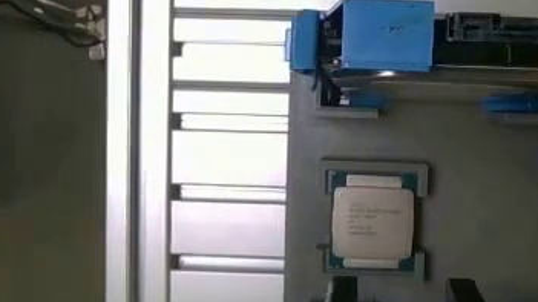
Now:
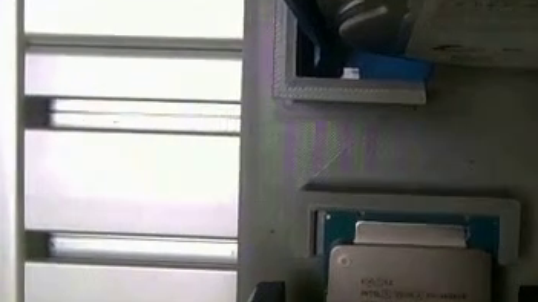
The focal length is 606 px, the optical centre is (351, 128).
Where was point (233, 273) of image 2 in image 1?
[283, 205]
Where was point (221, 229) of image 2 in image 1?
[277, 182]
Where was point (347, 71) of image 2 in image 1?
[343, 102]
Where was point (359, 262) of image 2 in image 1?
[349, 195]
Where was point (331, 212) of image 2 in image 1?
[335, 170]
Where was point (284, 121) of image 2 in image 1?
[311, 126]
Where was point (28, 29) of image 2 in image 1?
[175, 78]
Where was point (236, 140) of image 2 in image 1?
[285, 135]
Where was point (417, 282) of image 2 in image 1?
[377, 204]
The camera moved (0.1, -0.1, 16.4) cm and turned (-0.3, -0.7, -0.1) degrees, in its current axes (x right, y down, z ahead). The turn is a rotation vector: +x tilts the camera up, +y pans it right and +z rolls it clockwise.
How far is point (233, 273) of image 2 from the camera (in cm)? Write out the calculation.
Match in image 1: (283, 205)
Lens distortion: small
With the camera's turn undone = (283, 205) rotated by (0.3, 0.7, 0.1) degrees = (290, 202)
Parallax in y = 202 − 273 = -71 px
Pixels from centre = 202 − 128 = 74 px
Depth = (focal length × move down − pixels from centre × move ahead) / parallax = (606 × (-0.1) − 74 × 16.4) / (-71) = (-60.6 − 1213.6) / (-71) = -1274.2 / (-71) = 17.9 cm
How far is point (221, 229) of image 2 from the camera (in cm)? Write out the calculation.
Match in image 1: (277, 182)
Lens distortion: small
With the camera's turn undone = (277, 182) rotated by (0.3, 0.7, 0.1) degrees = (284, 179)
Parallax in x = 284 − 221 = 63 px
Pixels from centre = 284 − 351 = -67 px
Depth = (focal length × move right − pixels from centre × move ahead) / parallax = (606 × 0.1 − (-67) × 16.4) / 63 = (60.6 − (-1098.8)) / 63 = 1159.4 / 63 = 18.4 cm
